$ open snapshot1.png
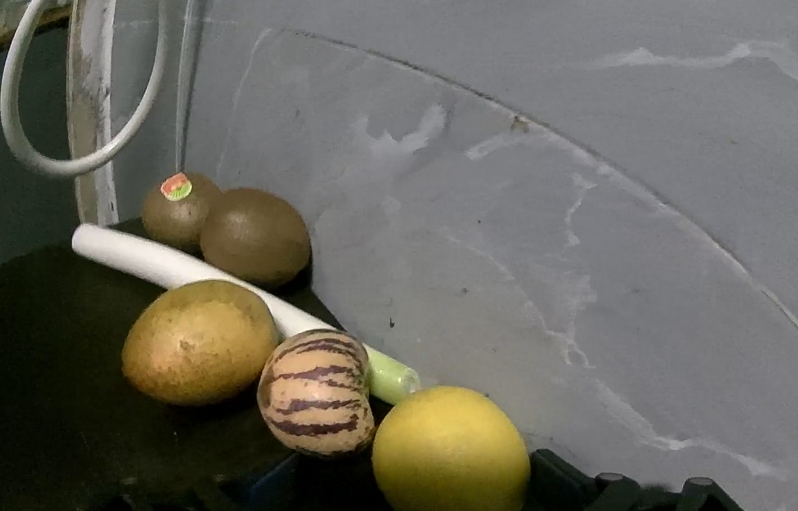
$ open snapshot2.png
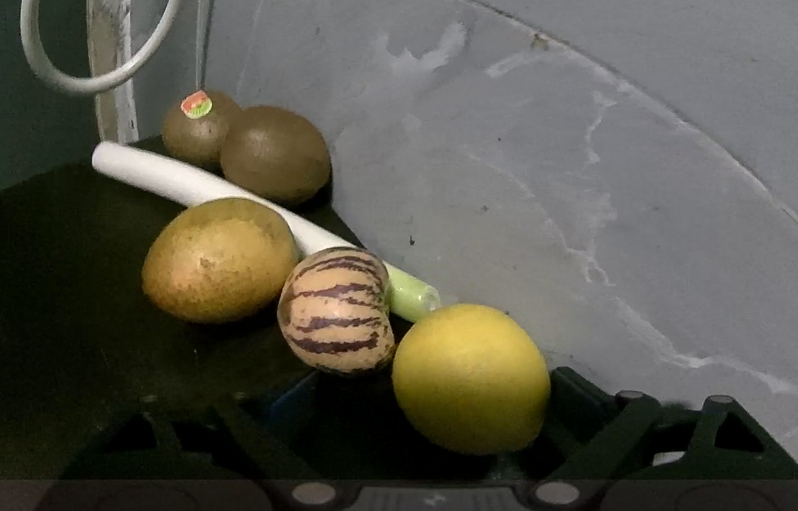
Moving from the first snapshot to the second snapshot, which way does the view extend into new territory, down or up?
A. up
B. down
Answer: B. down
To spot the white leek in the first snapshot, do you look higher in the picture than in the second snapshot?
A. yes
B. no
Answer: B. no
